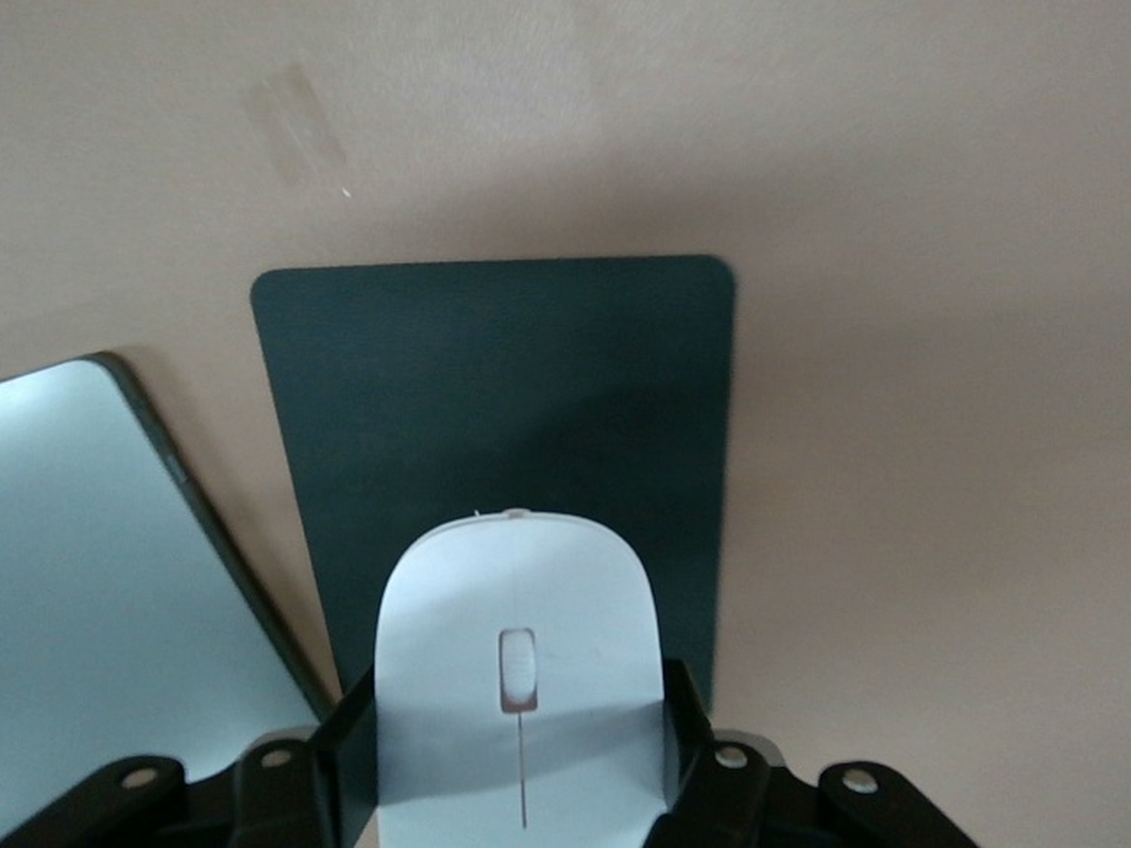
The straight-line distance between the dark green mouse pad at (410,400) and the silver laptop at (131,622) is 14.4 centimeters.
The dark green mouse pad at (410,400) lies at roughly 24.1 centimeters from the camera.
